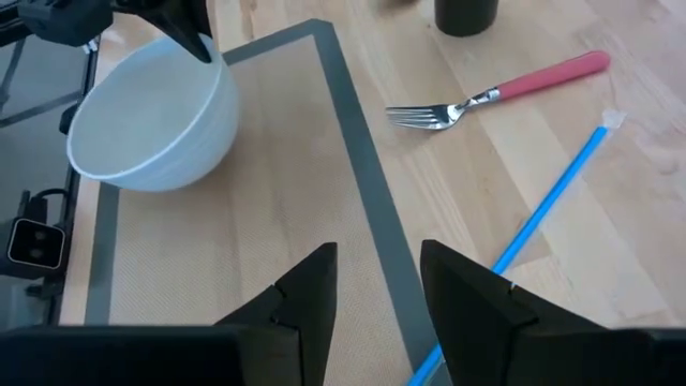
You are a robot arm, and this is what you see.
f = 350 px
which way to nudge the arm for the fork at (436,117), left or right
right
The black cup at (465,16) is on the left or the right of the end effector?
right
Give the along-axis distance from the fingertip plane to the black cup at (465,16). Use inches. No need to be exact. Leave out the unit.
11
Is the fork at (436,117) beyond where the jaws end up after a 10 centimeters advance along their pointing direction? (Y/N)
Y
